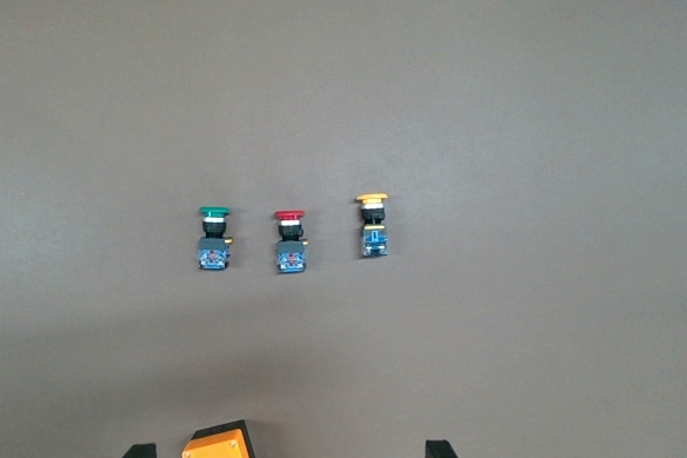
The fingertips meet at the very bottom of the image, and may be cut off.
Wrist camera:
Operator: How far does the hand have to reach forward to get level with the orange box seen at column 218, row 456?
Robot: 14.9 in
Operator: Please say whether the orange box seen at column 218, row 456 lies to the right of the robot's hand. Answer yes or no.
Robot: no
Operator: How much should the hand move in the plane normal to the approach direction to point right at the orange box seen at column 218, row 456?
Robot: 4.5 in to the left, then 7.8 in down
